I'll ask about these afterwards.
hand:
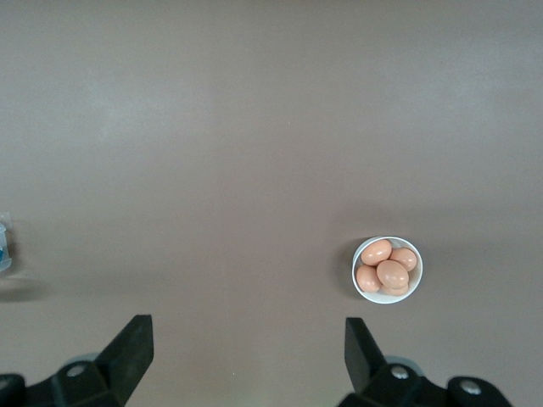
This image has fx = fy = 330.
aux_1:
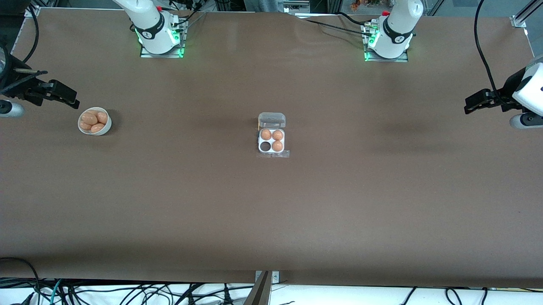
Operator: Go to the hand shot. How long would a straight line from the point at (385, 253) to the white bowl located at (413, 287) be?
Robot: 7.6 cm.
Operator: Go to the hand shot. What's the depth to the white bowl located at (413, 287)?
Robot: 54.6 cm.
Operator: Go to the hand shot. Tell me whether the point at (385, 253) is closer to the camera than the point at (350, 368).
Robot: No.
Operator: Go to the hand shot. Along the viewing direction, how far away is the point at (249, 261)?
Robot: 58.7 cm.
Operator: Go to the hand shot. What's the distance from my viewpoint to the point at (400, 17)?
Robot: 51.5 cm.
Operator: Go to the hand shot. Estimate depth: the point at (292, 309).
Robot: 60.3 cm.
